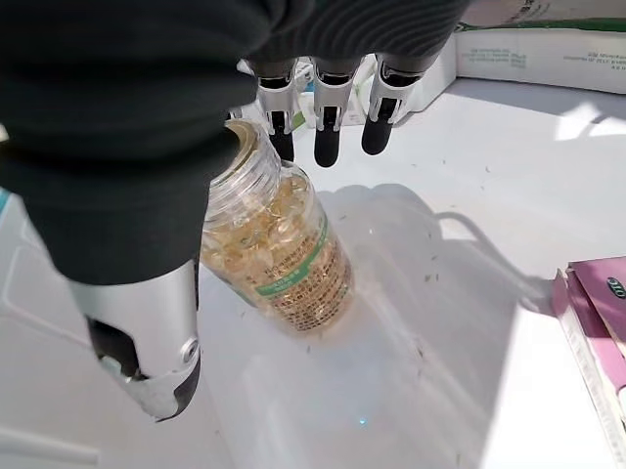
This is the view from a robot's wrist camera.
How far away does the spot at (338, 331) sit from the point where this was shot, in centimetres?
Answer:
14.8
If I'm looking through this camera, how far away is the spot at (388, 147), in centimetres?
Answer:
23.1
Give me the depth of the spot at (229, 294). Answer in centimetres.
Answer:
19.5
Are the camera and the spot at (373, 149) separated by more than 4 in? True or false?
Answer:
True
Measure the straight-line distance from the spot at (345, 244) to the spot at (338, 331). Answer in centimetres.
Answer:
5.5
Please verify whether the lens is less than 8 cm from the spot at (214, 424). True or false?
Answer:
False
